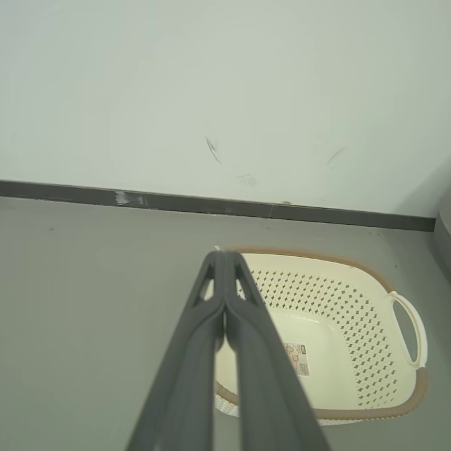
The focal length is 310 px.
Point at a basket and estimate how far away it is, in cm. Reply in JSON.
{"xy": [330, 300], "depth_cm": 55.1}
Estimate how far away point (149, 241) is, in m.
0.681
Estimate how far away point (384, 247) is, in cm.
76.2
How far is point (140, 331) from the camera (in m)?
0.534
